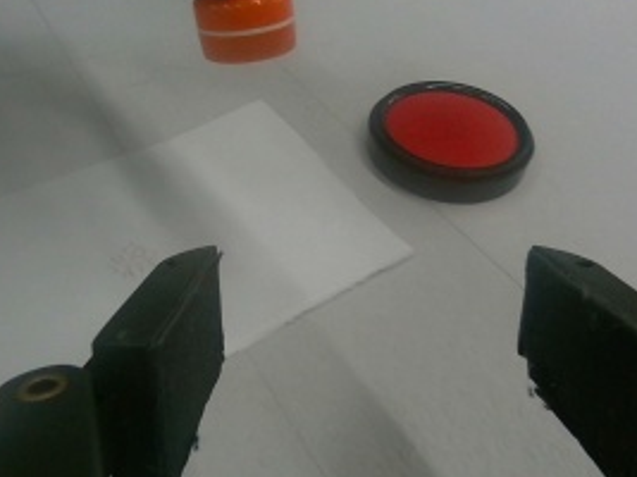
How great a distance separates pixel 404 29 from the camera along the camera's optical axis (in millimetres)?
301

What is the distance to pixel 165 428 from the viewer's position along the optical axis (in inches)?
2.70

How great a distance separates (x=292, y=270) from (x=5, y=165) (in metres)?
0.128

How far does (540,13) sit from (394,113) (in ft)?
0.555

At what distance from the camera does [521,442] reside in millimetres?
139

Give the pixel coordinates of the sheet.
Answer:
[118, 256]

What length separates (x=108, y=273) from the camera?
174mm

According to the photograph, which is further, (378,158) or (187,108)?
(187,108)

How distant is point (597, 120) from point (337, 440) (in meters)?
0.202

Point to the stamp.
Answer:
[246, 25]

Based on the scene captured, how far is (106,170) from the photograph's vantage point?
0.210 meters

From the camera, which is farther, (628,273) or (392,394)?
(628,273)

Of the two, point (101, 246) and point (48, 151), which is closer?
point (101, 246)

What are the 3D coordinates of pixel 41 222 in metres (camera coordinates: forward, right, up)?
(0.189, -0.101, 0.006)

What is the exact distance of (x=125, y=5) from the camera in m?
0.311

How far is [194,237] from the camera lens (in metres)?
0.186

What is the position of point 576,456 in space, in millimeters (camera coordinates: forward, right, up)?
(137, 70, -59)

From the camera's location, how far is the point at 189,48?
0.914ft

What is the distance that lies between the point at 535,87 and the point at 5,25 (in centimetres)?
28.8
